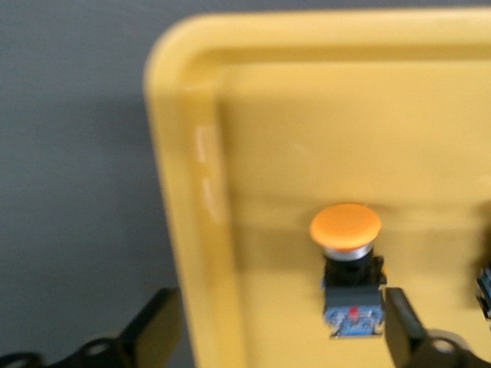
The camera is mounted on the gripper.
(1) What's the minimum gripper opening that fits around the yellow button at (345, 226)? [millimetres] Tell me briefly.
Solution: About 38 millimetres across.
